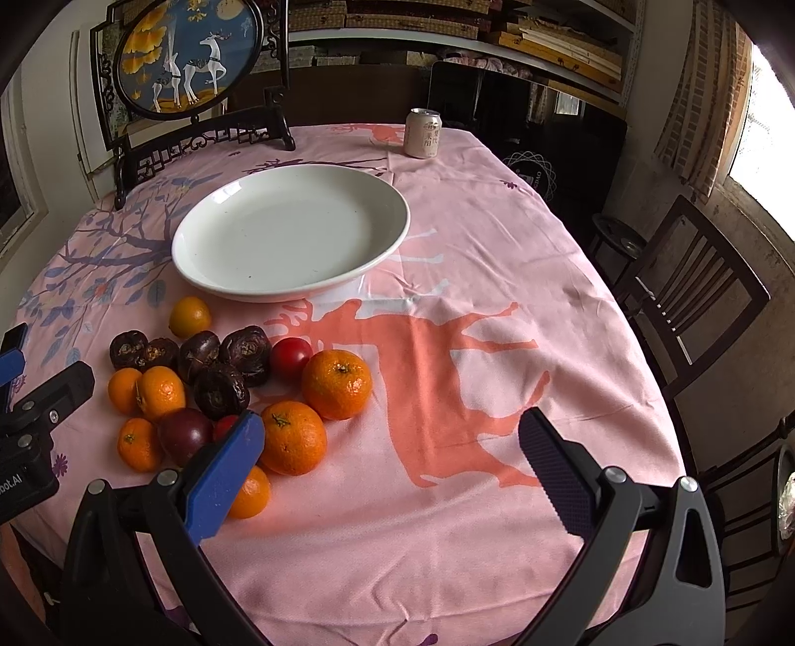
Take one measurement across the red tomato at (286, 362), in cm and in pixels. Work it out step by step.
Actual size: about 3.1 cm
Edge pixels: (279, 378), (299, 337)
Size in the image = sqrt((299 - 279)^2 + (378 - 337)^2) = 46 px
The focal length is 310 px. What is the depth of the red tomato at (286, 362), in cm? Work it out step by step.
Depth = focal length * actual size / size in the image = 310 * 3.1 / 46 = 20.9 cm
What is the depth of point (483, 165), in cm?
49.3
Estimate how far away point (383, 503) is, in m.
0.159
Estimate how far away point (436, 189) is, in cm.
40.4
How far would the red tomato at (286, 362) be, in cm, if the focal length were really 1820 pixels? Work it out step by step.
Depth = focal length * actual size / size in the image = 1820 * 3.1 / 46 = 122.7 cm
